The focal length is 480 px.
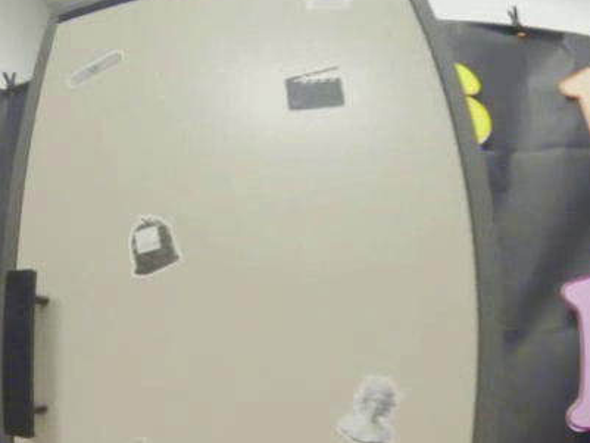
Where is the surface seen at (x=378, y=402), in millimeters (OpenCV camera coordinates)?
(59, 128, 282)

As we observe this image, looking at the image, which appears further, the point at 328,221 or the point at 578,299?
the point at 578,299

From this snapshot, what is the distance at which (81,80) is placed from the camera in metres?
0.417

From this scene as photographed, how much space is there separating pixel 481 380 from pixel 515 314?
0.540m

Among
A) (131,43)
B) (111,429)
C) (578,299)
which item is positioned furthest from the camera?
(578,299)

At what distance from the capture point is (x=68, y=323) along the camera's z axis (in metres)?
0.333

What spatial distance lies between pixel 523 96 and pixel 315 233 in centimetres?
82.5

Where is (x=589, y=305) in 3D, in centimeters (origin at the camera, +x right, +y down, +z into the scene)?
(52.5, 12.3, 70.7)

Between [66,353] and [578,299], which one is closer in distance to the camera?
[66,353]

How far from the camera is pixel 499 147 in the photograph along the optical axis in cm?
86.8

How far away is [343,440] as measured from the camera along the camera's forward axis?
276 millimetres

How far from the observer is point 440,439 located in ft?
0.883

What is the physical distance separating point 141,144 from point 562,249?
736mm

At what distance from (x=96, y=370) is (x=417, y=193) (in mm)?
278

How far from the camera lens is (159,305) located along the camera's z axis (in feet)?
1.065

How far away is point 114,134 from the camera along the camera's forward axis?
38.4 centimetres

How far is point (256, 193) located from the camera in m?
0.342

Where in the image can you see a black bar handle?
(19, 352)
